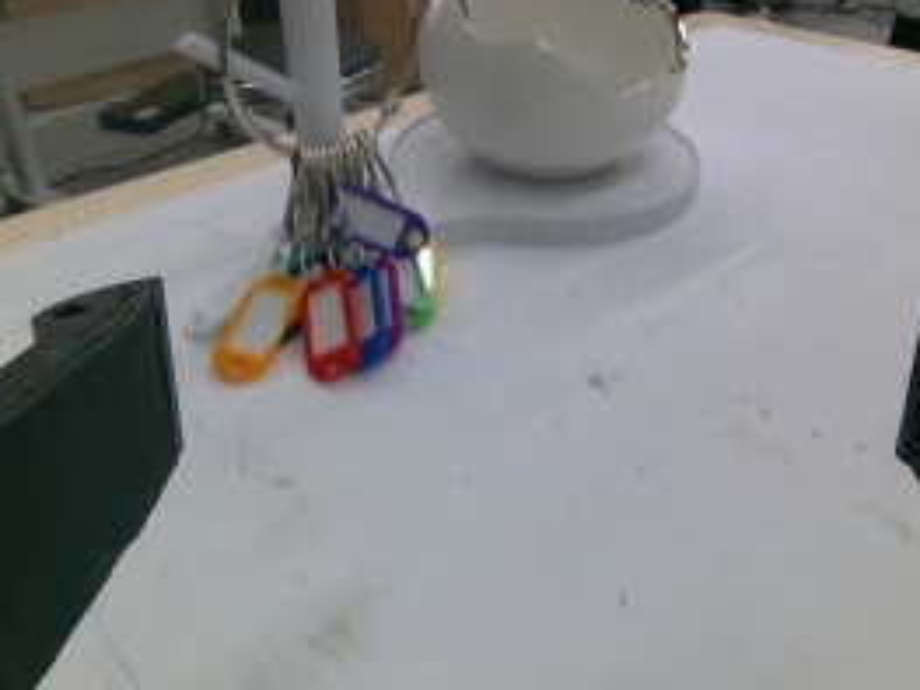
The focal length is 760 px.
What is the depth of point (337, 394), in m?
0.276
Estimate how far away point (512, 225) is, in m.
0.364
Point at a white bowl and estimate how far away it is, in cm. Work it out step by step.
Location: (515, 92)
Opposite edges: (430, 0), (659, 128)
Size in the image = sqrt((659 - 430)^2 + (128 - 0)^2) = 262 px
Actual size ≈ 12.6 cm
Distance = focal length * actual size / size in the image = 760 * 12.6 / 262 = 36.5 cm
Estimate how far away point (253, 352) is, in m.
0.293
